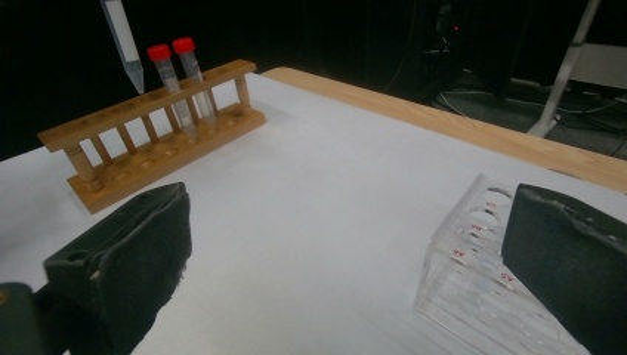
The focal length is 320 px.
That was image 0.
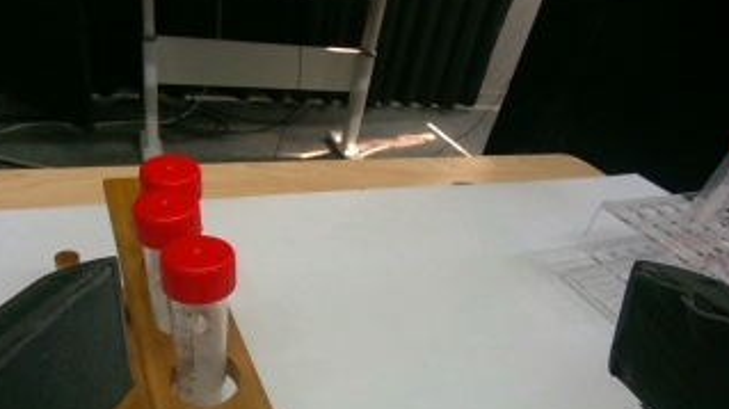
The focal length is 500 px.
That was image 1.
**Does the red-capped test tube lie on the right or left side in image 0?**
Left

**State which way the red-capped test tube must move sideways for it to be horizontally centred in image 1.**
Right

